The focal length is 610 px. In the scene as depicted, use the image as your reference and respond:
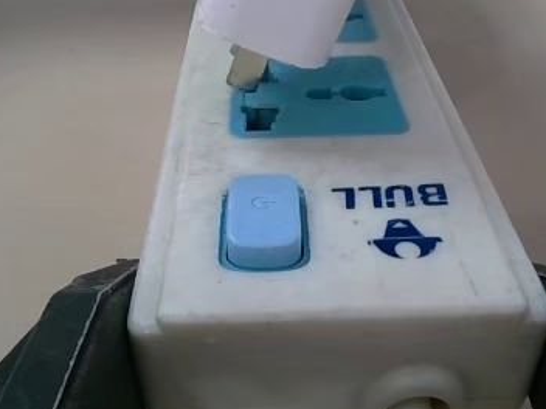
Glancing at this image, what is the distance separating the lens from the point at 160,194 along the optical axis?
0.315 ft

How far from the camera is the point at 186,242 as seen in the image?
0.086 metres

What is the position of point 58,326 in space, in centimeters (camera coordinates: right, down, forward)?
(-2.6, 1.5, 7.3)

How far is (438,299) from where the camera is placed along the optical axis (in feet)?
0.250

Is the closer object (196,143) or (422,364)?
(422,364)

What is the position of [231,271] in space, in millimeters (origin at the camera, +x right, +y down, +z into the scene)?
(-5, 9, 81)

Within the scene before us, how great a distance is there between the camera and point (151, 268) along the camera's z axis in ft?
0.273

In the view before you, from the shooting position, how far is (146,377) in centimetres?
8.1

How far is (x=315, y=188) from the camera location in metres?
0.094

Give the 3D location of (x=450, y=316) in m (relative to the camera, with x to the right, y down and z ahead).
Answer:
(0.022, 0.014, 0.075)

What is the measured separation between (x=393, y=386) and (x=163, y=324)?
3.1cm

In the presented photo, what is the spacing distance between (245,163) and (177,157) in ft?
0.039

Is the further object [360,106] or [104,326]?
[360,106]

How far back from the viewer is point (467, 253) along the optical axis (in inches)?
3.24

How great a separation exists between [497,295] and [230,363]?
0.035 m

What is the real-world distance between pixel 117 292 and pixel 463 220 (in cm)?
4.9

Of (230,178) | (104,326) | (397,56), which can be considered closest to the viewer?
(104,326)

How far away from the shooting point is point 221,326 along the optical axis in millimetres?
75

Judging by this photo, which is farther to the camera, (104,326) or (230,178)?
(230,178)

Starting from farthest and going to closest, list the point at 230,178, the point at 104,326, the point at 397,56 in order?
the point at 397,56, the point at 230,178, the point at 104,326

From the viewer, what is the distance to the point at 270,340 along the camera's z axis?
0.250 feet

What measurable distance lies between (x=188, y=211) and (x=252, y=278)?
0.056ft
